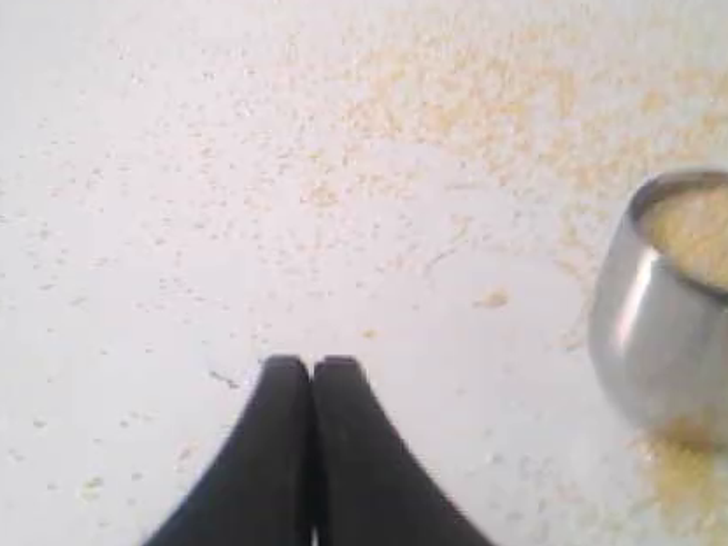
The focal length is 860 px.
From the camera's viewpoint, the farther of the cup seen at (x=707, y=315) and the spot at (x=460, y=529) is the cup seen at (x=707, y=315).
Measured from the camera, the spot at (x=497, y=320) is 37.1 centimeters away.
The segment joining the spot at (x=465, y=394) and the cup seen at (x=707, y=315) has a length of 9.3 centimeters.
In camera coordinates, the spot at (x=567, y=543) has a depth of 29.6 centimeters.
